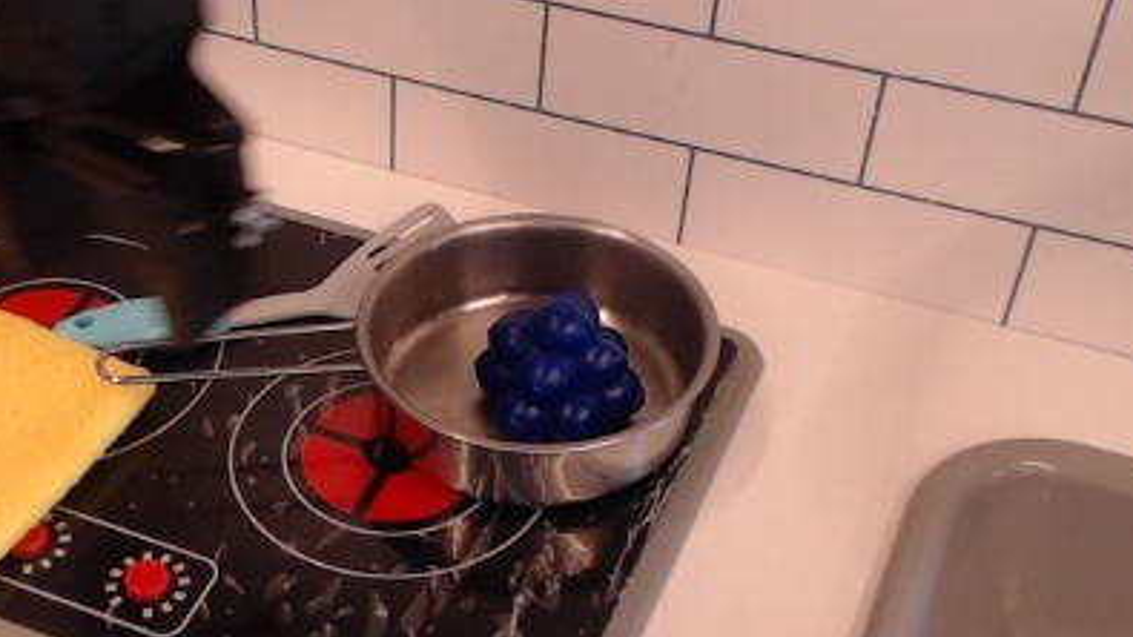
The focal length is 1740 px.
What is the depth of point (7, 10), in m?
0.389
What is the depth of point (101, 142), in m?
0.416
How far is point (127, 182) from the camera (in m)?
0.414
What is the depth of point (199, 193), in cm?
39.8
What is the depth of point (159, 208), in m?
0.394
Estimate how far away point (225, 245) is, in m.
0.429
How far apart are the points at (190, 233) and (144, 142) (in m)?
0.029
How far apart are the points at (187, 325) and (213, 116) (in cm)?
5.7
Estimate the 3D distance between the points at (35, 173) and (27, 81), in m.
0.054
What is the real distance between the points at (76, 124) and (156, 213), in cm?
4.2
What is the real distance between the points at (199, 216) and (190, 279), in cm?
1.6
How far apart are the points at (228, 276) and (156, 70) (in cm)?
5.7
